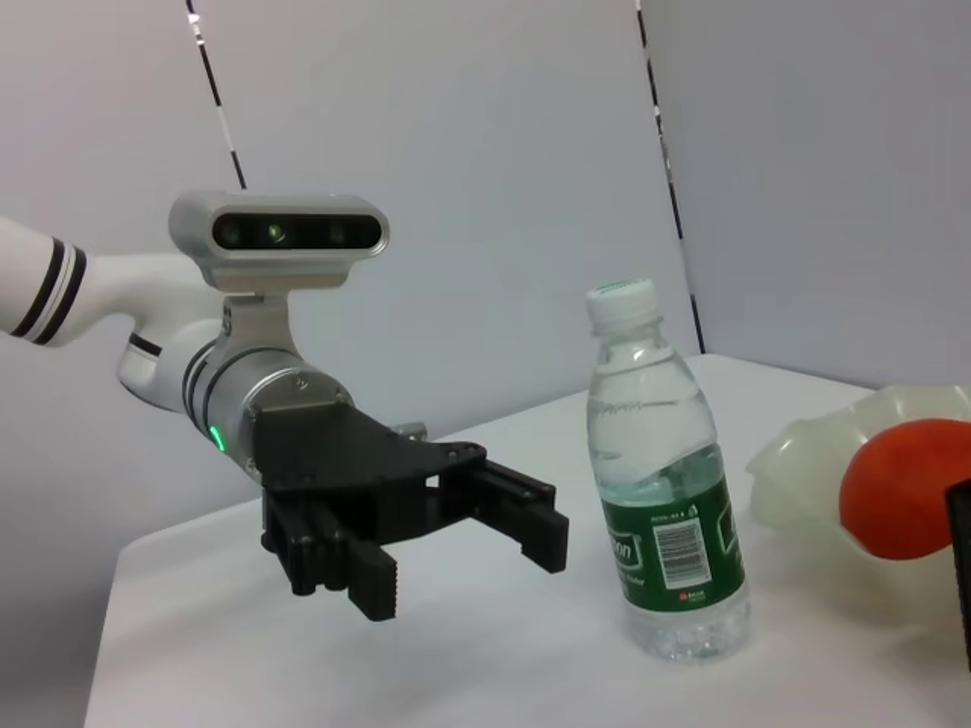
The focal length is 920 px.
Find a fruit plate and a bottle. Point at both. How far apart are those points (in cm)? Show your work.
Fruit plate: pixel (797, 470), depth ≈ 51.4 cm
Bottle: pixel (656, 455), depth ≈ 40.5 cm
Offset across the image ≈ 9.9 cm
Depth offset = 51.4 - 40.5 = 10.9 cm
Straight-line distance = √(offset across the image² + depth offset²) = √(9.9² + 10.9²) = 14.7 cm
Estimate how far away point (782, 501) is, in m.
0.47
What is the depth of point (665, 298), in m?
0.95
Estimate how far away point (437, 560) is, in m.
0.62
